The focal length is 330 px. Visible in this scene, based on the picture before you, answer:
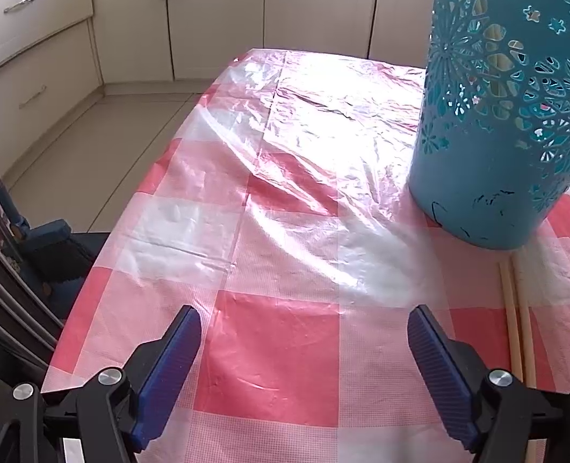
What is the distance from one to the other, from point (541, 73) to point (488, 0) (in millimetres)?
37

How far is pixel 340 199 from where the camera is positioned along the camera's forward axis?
0.630 ft

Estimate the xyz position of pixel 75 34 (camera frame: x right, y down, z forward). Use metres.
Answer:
(-0.814, -0.739, 0.906)

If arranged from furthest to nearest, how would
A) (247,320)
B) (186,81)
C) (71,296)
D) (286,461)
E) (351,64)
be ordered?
(186,81) → (71,296) → (351,64) → (247,320) → (286,461)

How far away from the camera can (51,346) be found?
35.3 cm

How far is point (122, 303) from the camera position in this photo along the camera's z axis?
0.446 ft

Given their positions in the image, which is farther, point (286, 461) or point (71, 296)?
point (71, 296)

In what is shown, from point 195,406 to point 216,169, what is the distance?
14.2 centimetres

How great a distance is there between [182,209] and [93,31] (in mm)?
1356

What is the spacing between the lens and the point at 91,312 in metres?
0.13

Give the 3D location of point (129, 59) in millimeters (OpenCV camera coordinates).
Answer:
(-639, -687, 1104)

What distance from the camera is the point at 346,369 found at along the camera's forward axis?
0.401ft

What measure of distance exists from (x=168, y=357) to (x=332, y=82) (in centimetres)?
30.2

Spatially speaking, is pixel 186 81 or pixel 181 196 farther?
pixel 186 81

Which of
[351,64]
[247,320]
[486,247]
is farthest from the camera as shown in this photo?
[351,64]

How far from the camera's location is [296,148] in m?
0.23

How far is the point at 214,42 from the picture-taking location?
103.9 centimetres

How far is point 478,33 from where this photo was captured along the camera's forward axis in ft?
0.34

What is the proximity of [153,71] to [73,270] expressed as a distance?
981 mm

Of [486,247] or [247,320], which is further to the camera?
[486,247]

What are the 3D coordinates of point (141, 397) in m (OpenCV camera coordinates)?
(-0.036, 0.041, 0.069)

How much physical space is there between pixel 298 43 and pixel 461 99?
105.5cm

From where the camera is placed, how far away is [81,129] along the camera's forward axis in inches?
41.88
